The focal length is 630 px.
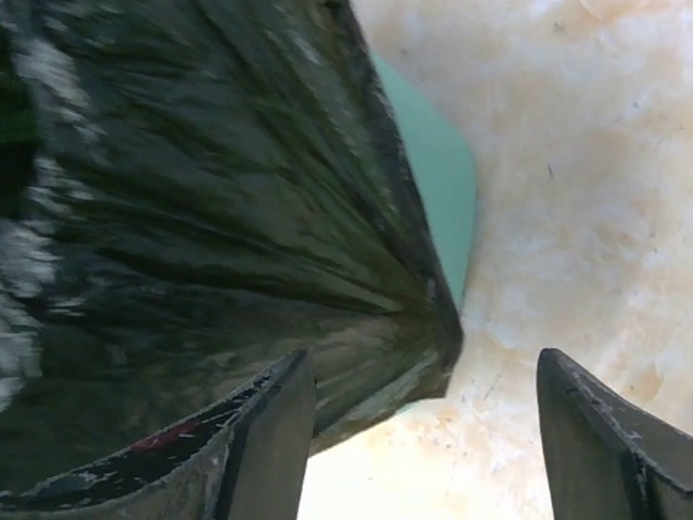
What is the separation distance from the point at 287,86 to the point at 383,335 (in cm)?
7.4

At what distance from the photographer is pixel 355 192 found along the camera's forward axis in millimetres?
176

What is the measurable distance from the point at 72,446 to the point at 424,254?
3.96 inches

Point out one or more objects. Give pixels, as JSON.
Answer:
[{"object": "black film", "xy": [117, 140]}]

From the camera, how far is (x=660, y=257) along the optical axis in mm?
302

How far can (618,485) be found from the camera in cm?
7.8

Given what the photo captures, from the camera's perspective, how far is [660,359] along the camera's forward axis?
296mm

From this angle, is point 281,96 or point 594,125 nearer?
point 281,96

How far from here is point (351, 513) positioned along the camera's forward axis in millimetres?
384

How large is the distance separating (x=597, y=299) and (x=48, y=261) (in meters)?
0.264

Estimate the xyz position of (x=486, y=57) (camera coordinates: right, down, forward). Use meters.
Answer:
(0.085, -0.121, 0.370)

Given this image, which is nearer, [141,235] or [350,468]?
[141,235]

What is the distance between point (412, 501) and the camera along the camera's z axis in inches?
14.27

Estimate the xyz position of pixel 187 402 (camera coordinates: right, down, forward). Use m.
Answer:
(-0.037, 0.034, 0.157)

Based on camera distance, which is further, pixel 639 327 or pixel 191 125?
pixel 639 327

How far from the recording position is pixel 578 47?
1.114ft

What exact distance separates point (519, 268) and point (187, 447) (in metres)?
0.281

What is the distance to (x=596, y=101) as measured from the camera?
330 millimetres
